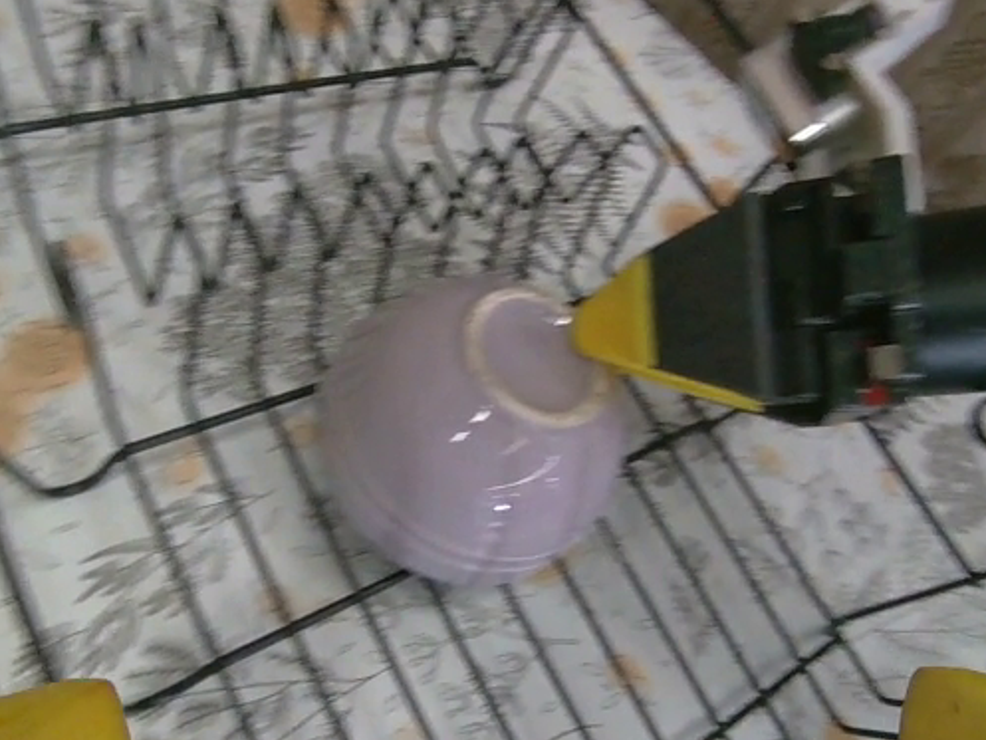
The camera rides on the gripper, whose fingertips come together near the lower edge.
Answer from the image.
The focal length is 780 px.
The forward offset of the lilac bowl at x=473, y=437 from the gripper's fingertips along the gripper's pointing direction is 14.8 centimetres.
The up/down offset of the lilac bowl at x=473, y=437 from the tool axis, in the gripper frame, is 3.6 centimetres down.
